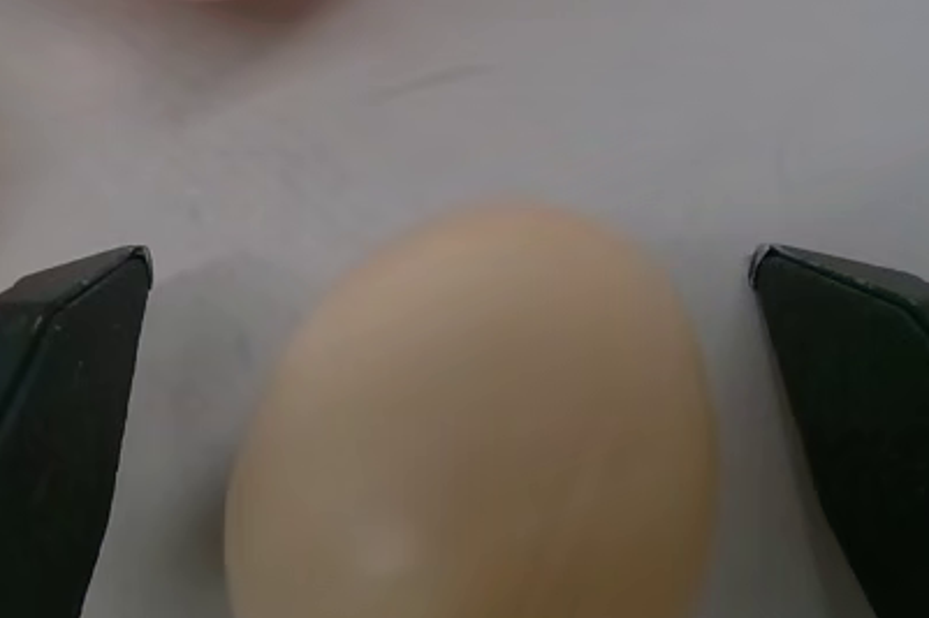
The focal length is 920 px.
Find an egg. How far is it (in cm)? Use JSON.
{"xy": [473, 475], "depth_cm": 6.9}
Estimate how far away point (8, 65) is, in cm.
13.7
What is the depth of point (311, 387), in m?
0.074
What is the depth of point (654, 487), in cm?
7.3
